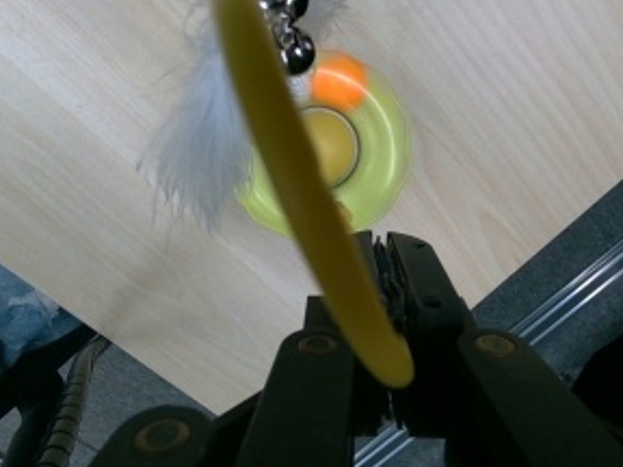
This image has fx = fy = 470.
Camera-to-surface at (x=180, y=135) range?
about 29.5 cm
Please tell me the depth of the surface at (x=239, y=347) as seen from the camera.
about 34.8 cm
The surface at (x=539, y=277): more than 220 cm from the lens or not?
no
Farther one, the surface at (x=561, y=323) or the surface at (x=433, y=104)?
the surface at (x=561, y=323)
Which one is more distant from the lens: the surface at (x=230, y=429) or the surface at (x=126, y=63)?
the surface at (x=126, y=63)
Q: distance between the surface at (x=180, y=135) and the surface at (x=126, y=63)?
about 4.9 cm
